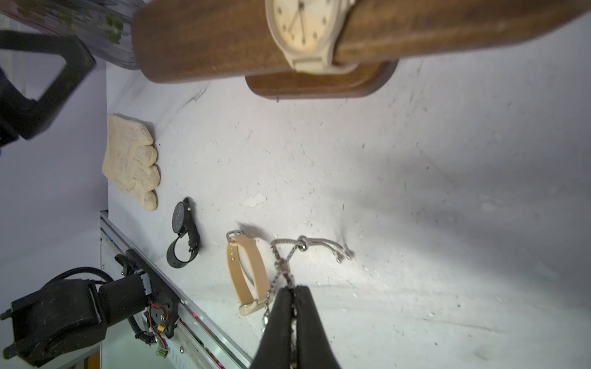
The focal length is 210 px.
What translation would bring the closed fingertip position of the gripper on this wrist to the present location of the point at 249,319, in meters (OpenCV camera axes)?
(-0.049, 0.096, 0.138)

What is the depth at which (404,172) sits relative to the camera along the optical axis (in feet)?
0.450

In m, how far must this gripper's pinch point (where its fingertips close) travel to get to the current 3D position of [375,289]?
0.087

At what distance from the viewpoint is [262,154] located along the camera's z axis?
0.208m

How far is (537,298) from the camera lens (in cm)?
10.6

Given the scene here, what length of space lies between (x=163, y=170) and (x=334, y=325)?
0.317m

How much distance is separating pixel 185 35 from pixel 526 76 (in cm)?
18.9

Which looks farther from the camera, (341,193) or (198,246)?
(198,246)

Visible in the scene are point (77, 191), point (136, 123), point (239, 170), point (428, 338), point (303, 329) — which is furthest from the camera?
point (77, 191)

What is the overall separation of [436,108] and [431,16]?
0.258 ft

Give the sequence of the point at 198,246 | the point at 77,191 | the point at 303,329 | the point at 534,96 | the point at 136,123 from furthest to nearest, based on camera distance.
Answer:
the point at 77,191
the point at 136,123
the point at 198,246
the point at 534,96
the point at 303,329

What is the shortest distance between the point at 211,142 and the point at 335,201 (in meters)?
0.173

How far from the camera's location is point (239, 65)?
0.111 m

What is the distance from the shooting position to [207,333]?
0.290 meters

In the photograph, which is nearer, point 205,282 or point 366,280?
point 366,280

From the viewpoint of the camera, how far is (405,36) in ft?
0.222

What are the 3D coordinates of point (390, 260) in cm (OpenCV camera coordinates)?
(6.9, 5.3, 14.5)

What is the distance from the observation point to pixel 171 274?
0.335 meters

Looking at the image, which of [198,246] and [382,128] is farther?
[198,246]

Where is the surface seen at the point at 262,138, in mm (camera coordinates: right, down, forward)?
(-29, -39, 207)

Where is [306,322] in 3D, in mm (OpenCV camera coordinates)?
(5, 45, 71)

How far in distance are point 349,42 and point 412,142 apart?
8.4cm

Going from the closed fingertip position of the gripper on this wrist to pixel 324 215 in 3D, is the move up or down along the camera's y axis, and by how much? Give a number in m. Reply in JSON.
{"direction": "up", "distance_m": 0.024}

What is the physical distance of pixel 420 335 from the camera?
13.7 cm

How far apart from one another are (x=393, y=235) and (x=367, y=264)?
2.9 cm

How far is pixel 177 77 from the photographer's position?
0.149m

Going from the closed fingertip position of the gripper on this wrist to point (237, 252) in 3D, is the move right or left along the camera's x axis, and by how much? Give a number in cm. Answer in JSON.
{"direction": "left", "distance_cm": 6.1}
